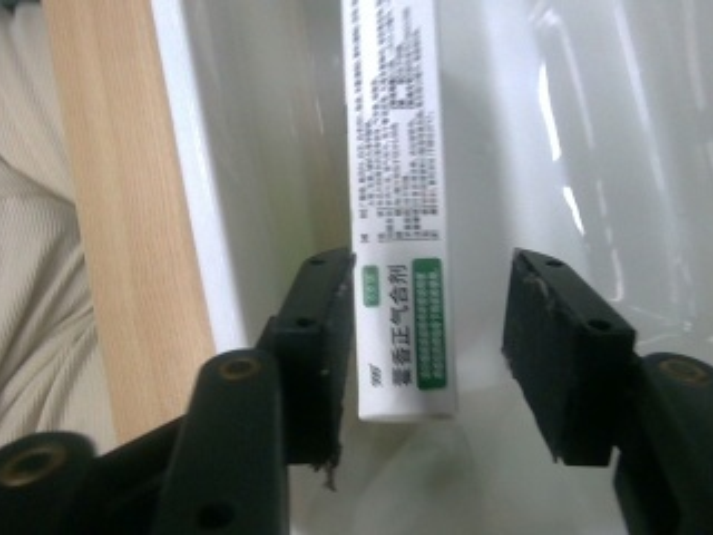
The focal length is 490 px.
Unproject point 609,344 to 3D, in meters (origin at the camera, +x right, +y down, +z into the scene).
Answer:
(0.039, 0.012, 0.072)

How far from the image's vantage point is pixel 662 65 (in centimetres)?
21.9

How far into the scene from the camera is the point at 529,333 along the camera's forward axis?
3.65 inches

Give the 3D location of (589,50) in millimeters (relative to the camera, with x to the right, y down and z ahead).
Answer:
(111, -104, 224)

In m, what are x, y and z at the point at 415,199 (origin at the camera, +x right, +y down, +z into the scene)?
(0.015, -0.017, 0.118)

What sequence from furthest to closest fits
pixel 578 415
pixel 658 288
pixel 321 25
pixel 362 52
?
pixel 321 25 → pixel 658 288 → pixel 362 52 → pixel 578 415

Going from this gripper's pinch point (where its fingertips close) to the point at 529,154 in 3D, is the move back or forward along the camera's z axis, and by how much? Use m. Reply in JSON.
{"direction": "forward", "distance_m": 0.115}

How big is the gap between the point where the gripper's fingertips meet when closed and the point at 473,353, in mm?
127

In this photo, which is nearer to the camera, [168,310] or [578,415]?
[578,415]

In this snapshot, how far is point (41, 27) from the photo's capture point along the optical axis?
0.326m

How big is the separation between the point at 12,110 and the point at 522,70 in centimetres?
30.6

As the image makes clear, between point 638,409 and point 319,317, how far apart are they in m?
0.050

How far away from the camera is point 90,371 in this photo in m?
0.302

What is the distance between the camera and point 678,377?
6.5cm

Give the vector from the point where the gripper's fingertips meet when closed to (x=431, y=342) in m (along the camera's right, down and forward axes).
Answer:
(0.003, 0.012, 0.006)

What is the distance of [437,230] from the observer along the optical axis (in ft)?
0.384

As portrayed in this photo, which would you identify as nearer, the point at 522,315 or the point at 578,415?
the point at 578,415

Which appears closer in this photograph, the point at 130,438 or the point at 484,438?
the point at 484,438

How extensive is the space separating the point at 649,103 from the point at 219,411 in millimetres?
241

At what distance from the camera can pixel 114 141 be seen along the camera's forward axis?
0.833ft

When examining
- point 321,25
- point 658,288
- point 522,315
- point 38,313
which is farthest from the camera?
point 38,313

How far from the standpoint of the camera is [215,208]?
116 mm

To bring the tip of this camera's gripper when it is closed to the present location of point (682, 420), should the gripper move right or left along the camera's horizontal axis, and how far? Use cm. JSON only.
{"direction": "right", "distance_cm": 2.5}

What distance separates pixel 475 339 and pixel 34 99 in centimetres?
30.2

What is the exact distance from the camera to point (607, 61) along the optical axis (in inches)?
8.77

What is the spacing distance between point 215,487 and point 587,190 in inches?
8.65

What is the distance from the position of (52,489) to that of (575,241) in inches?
8.68
